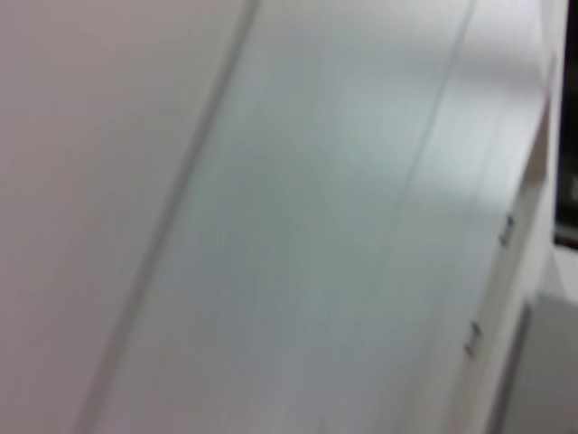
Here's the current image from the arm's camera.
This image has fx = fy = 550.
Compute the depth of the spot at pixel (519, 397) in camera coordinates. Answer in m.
1.685 m
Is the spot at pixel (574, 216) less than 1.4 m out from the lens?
no
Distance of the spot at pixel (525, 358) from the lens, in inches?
67.1 in
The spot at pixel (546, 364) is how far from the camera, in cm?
169.1 cm
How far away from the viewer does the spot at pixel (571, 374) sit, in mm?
1673 mm
